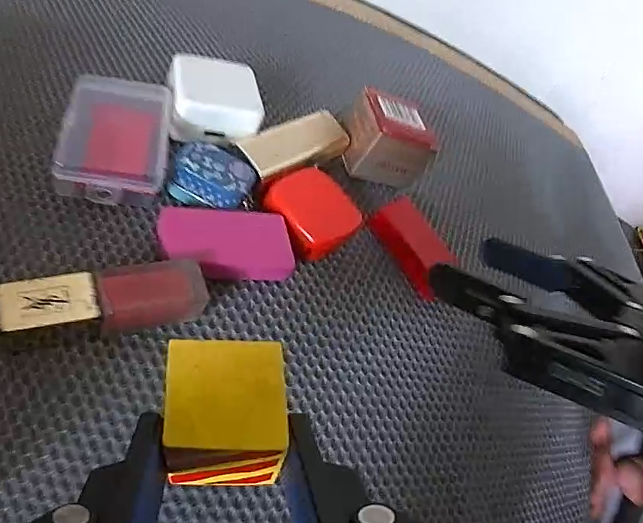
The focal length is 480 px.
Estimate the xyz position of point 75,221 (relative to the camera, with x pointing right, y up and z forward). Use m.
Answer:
(-0.107, 0.019, 0.188)

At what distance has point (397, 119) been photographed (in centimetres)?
27.9

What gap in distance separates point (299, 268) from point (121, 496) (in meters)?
0.168

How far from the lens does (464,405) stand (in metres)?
0.254

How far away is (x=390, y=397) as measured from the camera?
227 mm

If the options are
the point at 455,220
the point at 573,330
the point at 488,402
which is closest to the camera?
the point at 573,330

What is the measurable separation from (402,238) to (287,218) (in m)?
0.077

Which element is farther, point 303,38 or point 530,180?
point 530,180

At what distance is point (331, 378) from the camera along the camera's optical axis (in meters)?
0.214

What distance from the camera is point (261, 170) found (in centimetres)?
23.1

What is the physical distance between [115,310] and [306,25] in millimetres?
338

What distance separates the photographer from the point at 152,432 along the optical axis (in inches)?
3.84

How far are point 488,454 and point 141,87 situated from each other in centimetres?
27.5

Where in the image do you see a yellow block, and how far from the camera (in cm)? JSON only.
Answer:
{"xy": [222, 398], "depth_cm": 10.4}

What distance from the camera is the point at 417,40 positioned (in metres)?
0.503

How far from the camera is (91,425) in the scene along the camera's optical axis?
0.150 meters

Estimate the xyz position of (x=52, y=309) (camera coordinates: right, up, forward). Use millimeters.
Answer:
(-93, -16, 146)
